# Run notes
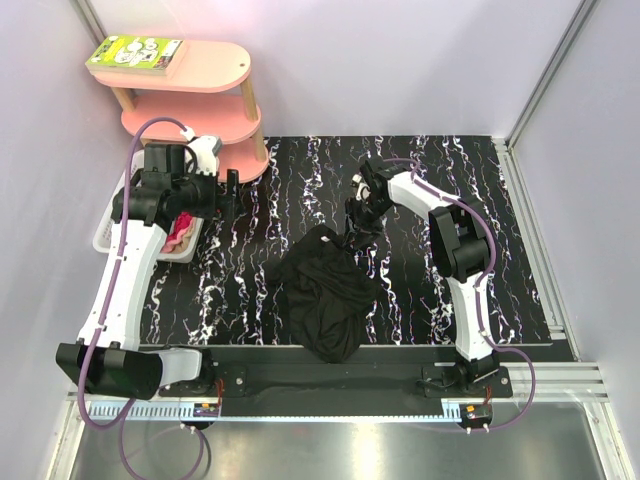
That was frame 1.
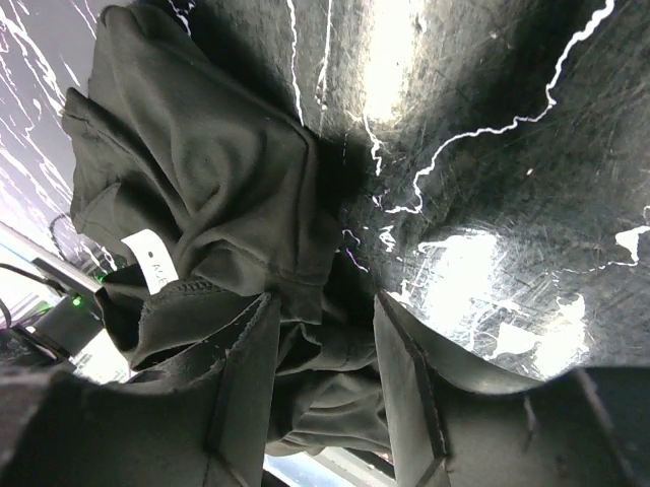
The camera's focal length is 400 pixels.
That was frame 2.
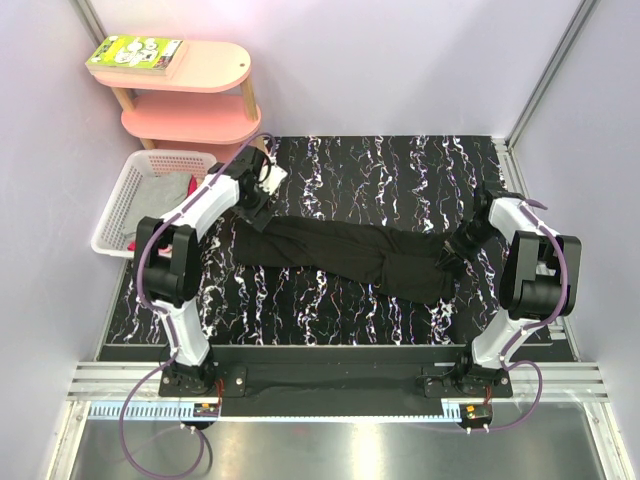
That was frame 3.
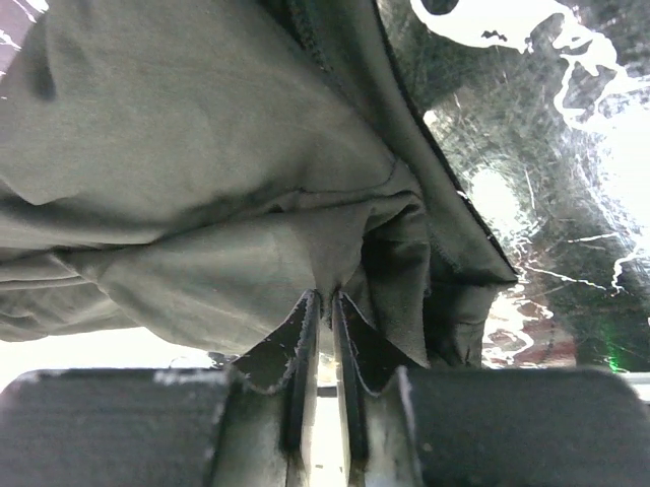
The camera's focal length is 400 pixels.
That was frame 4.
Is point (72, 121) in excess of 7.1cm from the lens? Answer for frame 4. Yes.
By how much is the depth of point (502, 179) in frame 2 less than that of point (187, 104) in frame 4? 2.1cm.
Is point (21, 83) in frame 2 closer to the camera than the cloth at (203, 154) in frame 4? No.
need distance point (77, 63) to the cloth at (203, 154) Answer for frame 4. Around 4.7cm.
